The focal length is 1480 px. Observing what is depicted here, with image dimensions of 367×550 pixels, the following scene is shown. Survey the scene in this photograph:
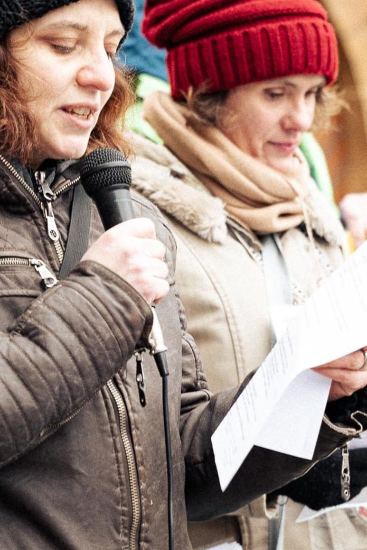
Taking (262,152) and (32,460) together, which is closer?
(32,460)

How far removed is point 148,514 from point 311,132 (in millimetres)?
1286

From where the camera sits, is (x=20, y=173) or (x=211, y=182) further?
(x=211, y=182)

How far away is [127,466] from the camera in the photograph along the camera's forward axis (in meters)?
1.85

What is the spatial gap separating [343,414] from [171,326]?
10.6 inches

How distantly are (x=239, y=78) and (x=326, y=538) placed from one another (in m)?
0.81

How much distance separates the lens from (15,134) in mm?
1883

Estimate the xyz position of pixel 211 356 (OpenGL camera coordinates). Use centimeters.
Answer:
(5, -13, -243)

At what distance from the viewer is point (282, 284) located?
2.58 meters

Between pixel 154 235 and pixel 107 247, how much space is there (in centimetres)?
8

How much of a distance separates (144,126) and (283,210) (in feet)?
1.33

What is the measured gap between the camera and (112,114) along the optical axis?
6.96 ft

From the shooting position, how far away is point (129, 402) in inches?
74.3

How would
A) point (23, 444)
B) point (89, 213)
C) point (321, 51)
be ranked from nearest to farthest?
point (23, 444) → point (89, 213) → point (321, 51)

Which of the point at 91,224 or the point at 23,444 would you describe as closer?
the point at 23,444

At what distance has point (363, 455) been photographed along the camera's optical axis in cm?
236

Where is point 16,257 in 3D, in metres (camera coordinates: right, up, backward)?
(-0.21, 0.02, -1.86)

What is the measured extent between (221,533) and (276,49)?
2.75 ft

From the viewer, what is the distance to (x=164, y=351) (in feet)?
6.19

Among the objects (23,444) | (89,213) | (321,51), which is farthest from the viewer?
(321,51)

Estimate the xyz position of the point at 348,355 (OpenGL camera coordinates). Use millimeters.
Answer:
(211, -104, -1912)

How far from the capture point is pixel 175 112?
2722mm

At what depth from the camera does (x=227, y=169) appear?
260 cm
